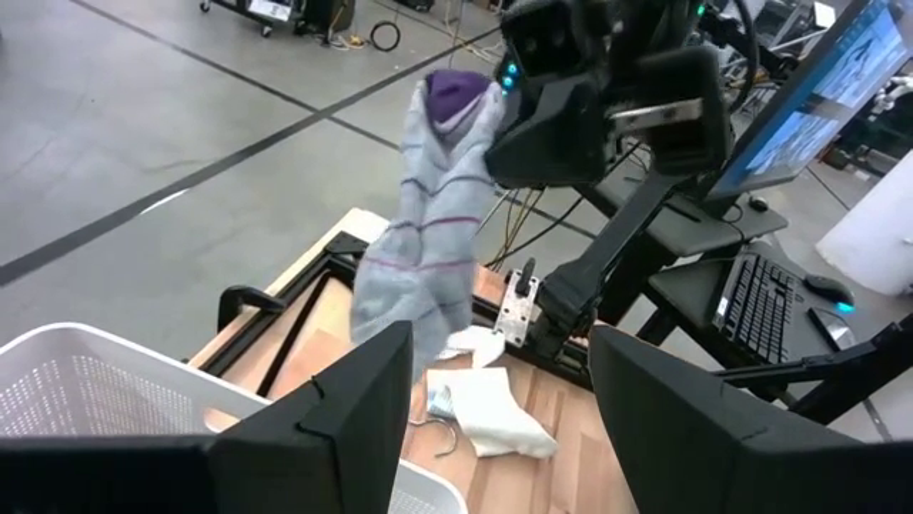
What horizontal-and-vertical displacement aligns the gripper with the white perforated basket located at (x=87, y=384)?
12.6 inches left, 6.7 inches down

What is the remaining forward travel for the fingers to reach the white perforated basket?
around 8.8 inches

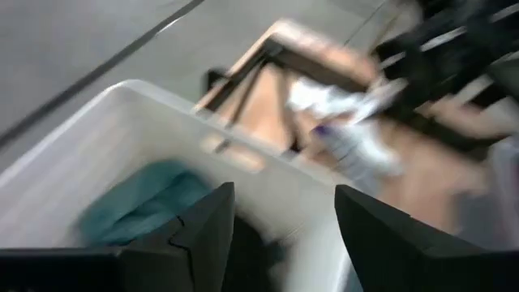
What horizontal-and-vertical displacement aligns the gripper with the slate-blue cloth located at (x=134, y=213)?
7.4 inches left, 6.1 inches down

What is the remaining forward travel for the fingers to reach the slate-blue cloth?
around 8.4 inches

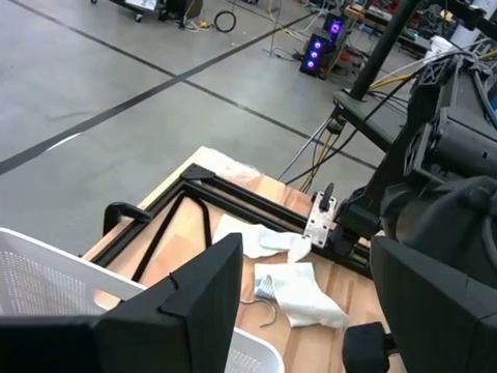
What horizontal-and-vertical displacement aligns the gripper with the white perforated basket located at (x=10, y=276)?
12.7 inches left, 6.8 inches down

What is the remaining forward travel for the fingers to reach the white perforated basket?
around 9.1 inches

